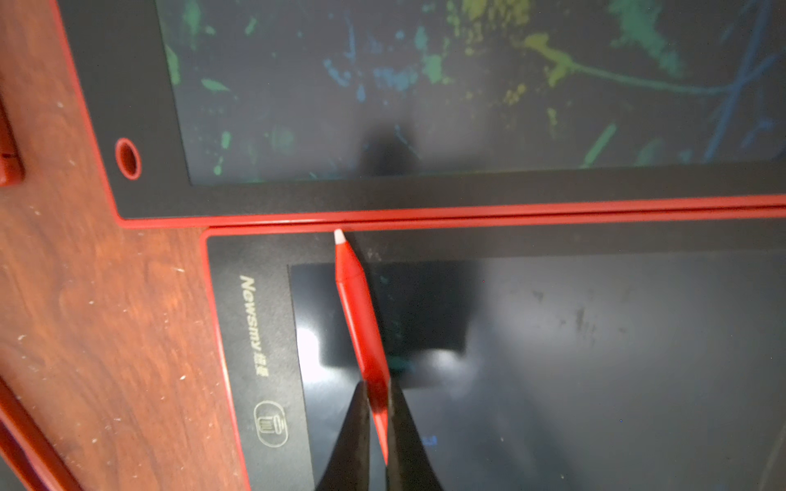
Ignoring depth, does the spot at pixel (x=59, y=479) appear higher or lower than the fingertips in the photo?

lower

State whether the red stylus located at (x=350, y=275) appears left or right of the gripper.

left

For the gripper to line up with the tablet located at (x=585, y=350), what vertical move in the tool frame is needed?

up: 1.7 cm

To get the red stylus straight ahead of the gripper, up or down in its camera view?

up

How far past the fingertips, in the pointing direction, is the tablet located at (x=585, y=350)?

0.5 cm

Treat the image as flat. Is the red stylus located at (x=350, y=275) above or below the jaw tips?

above

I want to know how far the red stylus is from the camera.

8.1 cm

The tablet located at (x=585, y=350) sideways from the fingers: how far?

right: 6.7 cm

